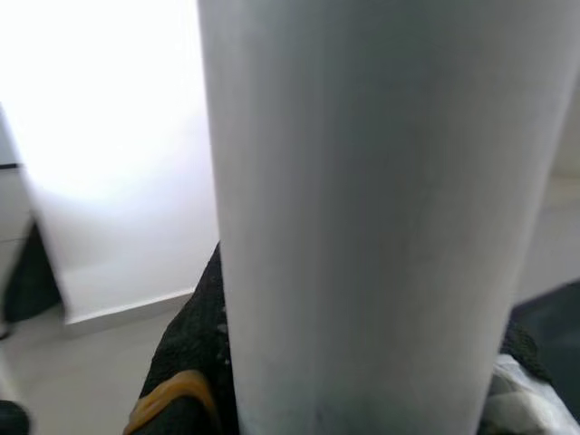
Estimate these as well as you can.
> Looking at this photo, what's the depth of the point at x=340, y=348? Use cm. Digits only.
6.0
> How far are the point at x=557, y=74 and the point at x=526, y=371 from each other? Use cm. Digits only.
5.0
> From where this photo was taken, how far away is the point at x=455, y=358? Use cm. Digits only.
6.1
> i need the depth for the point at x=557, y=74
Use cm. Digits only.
5.2
